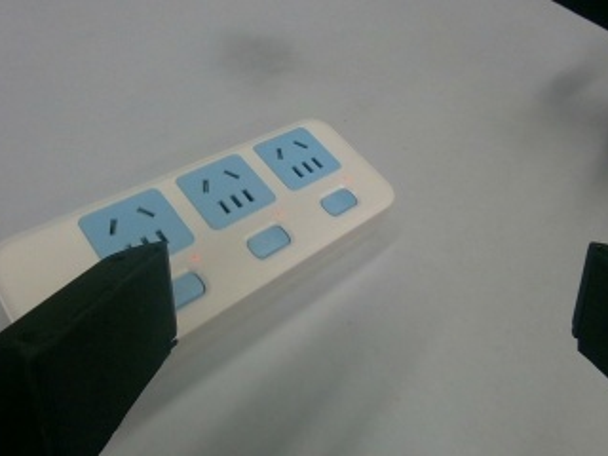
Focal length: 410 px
Point 215,27 — depth?
Options: 17.1 centimetres | 9.3 centimetres | 58.6 centimetres | 31.7 centimetres
Answer: 31.7 centimetres
Point 97,274 — depth?
Options: 14.3 centimetres | 4.2 centimetres | 2.3 centimetres | 7.8 centimetres
Answer: 7.8 centimetres
Point 295,270 — depth?
Options: 38.3 centimetres | 79.4 centimetres | 8.9 centimetres | 18.5 centimetres
Answer: 18.5 centimetres
Point 213,171 — depth?
Options: 39.5 centimetres | 19.9 centimetres | 78.2 centimetres
Answer: 19.9 centimetres
Point 80,375 — depth?
Options: 4.2 centimetres | 6.4 centimetres | 2.8 centimetres | 1.8 centimetres
Answer: 6.4 centimetres
Point 489,107 — depth?
Options: 32.0 centimetres | 253.0 centimetres | 127.0 centimetres | 63.8 centimetres
Answer: 32.0 centimetres
